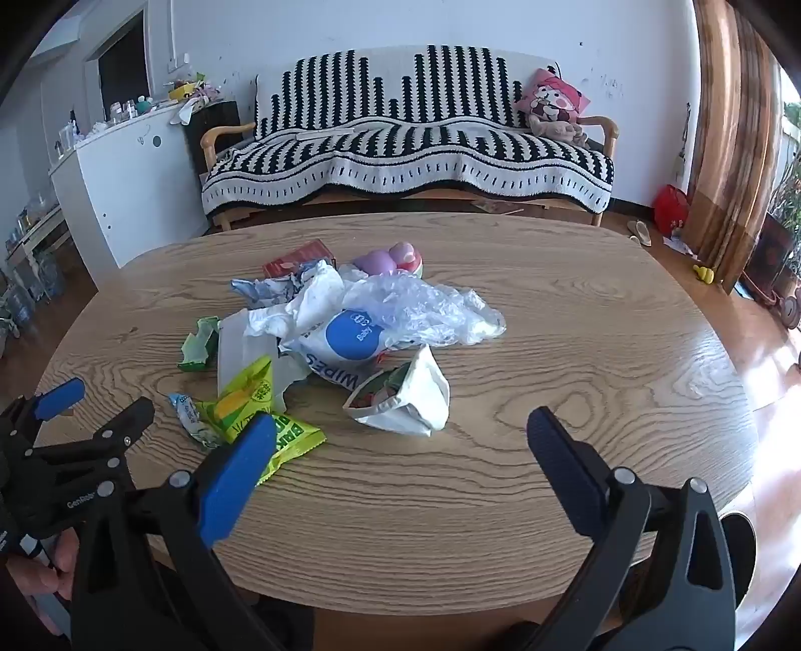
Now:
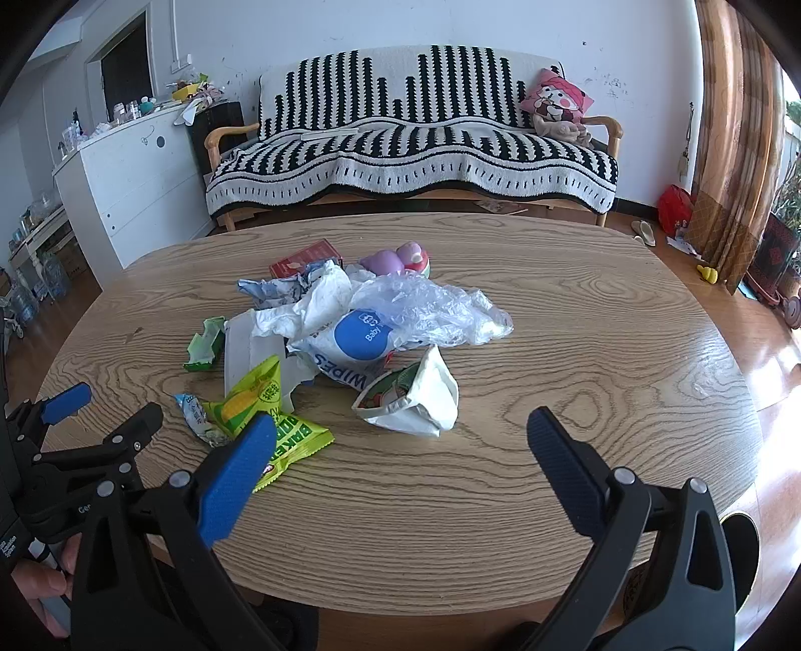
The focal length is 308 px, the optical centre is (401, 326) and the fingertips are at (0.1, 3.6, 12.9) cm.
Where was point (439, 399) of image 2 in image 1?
[430, 399]
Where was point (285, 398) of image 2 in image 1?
[277, 398]
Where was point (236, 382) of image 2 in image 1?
[228, 381]
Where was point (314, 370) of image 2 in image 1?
[305, 370]
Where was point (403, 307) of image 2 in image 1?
[394, 307]
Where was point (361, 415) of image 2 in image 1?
[352, 415]
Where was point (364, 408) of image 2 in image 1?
[355, 408]
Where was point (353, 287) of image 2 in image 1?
[345, 287]
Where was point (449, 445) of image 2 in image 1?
[441, 445]
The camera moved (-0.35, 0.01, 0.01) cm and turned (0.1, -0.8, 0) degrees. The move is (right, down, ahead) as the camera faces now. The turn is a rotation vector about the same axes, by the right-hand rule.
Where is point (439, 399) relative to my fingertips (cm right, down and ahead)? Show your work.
Match in image 1: (430, 399)
Lens distortion: small
With the camera's turn undone = (430, 399) rotated by (-0.1, 0.8, 0) degrees = (434, 400)
Disparity in x = 434 - 439 = -5 px, too small to triangulate
Estimated depth: about 20.0 cm
Right of the camera = (x - centre x) * depth / focal length = (439 - 401) * 20.0 / 308 = 2.5 cm
Down from the camera = (y - centre y) * depth / focal length = (399 - 326) * 20.0 / 308 = 4.7 cm
Offset = (right, down, depth) - fingertips = (2.5, 4.7, 20.0) - (0.1, 3.6, 12.9) = (2.4, 1.1, 7.1) cm
Is that point where the fingertips would close? no
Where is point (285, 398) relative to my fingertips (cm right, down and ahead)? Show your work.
Match in image 1: (277, 398)
Lens distortion: small
With the camera's turn undone = (277, 398) rotated by (-0.1, 0.8, 0) degrees = (282, 398)
Disparity in x = 282 - 285 = -3 px, too small to triangulate
Estimated depth: about 24.6 cm
Right of the camera: about -10.0 cm
Down from the camera: about 6.2 cm
Offset = (right, down, depth) - fingertips = (-10.0, 6.2, 24.6) - (0.1, 3.6, 12.9) = (-10.1, 2.6, 11.7) cm
Is that point where the fingertips would close? no
